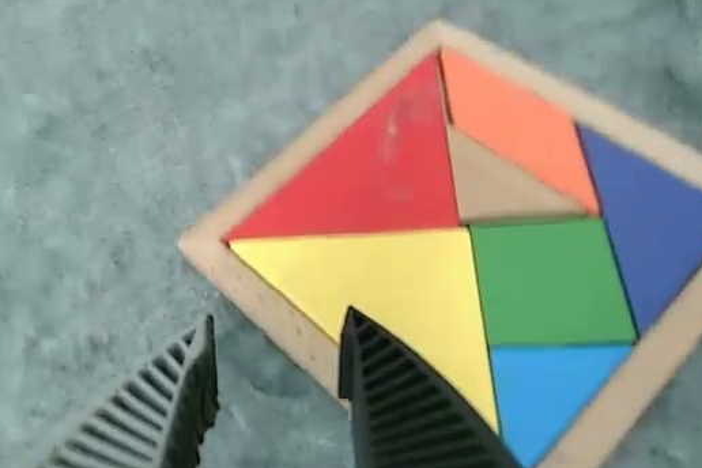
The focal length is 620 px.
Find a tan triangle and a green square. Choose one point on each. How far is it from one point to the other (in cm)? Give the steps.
Tan triangle: pixel (494, 185), depth ≈ 18.1 cm
Green square: pixel (548, 279), depth ≈ 16.4 cm
Offset across the image ≈ 2.8 cm
Depth offset = 18.1 - 16.4 = 1.7 cm
Distance = sqrt(offset across the image^2 + depth offset^2) = sqrt(2.8^2 + 1.7^2) = 3.3 cm
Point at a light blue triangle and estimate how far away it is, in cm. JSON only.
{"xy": [548, 384], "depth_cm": 15.4}
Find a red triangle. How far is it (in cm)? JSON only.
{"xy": [372, 170], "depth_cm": 18.9}
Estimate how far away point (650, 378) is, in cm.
15.3
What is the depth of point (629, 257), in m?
0.165
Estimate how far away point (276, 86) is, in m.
0.218
